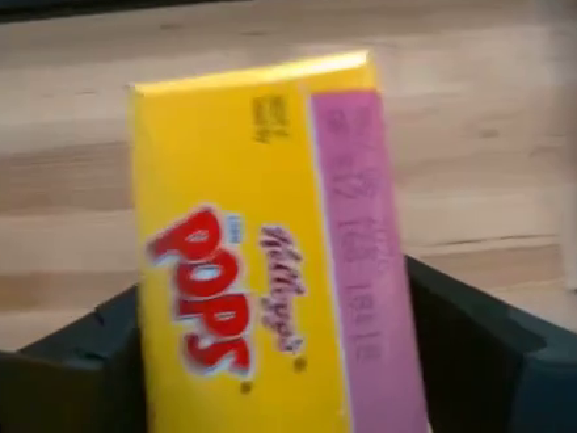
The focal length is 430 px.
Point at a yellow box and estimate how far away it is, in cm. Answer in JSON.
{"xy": [155, 328], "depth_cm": 6.6}
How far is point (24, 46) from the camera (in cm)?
21.1
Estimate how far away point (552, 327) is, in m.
0.066
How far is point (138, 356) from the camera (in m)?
0.067
